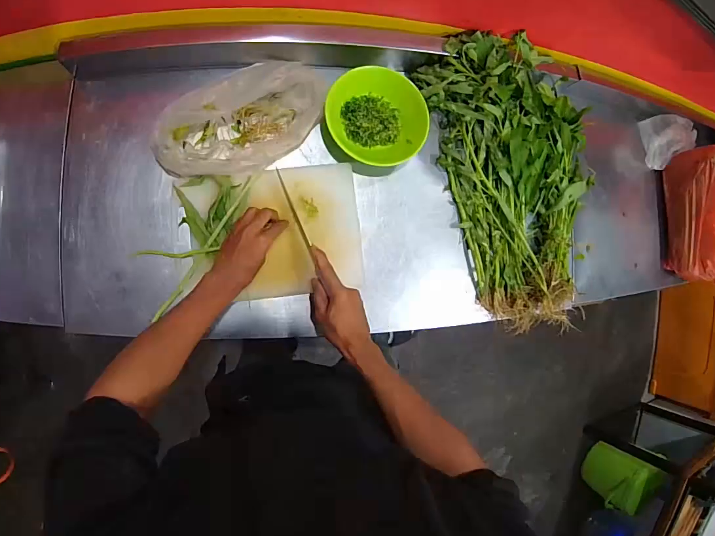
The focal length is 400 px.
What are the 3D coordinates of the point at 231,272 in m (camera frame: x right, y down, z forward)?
(-0.167, 0.008, 0.518)

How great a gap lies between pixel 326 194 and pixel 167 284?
0.30 meters

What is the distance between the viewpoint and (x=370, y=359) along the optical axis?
542 mm

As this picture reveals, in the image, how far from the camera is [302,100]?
1.982 ft

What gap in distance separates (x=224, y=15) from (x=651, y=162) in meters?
1.04

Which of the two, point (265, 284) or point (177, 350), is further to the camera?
point (265, 284)

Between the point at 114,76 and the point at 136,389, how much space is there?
56.1 cm

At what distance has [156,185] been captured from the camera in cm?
58.7

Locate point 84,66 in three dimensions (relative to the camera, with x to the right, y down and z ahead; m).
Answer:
(-0.501, -0.366, 0.545)

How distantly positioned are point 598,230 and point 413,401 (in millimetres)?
626

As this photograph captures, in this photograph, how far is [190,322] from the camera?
1.503 ft

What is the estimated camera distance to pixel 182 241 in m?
0.60

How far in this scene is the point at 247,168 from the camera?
2.008ft

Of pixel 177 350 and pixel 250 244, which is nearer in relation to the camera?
pixel 177 350

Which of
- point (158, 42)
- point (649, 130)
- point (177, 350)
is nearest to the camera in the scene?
point (177, 350)

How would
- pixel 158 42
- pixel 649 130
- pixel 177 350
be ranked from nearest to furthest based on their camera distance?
pixel 177 350, pixel 158 42, pixel 649 130

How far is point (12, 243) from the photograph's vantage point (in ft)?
1.72

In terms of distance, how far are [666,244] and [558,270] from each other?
0.56 m

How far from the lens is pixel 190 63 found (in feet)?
2.01

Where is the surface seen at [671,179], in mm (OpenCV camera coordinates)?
(855, -201, 812)

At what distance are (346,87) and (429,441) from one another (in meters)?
0.56

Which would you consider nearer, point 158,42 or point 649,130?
point 158,42

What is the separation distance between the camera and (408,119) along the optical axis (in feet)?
2.12
